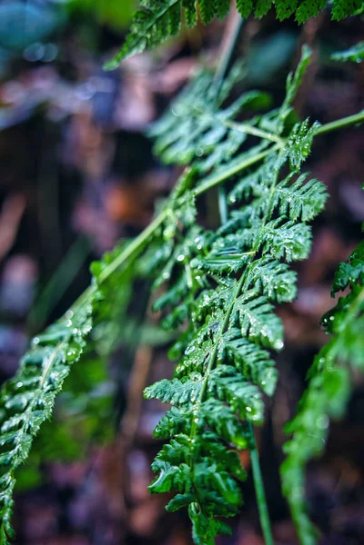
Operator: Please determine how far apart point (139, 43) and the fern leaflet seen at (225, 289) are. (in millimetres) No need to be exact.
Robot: 88mm
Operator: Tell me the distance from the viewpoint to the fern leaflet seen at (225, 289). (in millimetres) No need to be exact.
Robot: 166mm
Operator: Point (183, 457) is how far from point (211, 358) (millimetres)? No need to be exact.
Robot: 26mm
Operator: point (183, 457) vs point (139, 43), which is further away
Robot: Point (139, 43)
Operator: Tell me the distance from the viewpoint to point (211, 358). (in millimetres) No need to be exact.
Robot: 154mm
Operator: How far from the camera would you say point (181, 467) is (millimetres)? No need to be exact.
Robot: 146mm
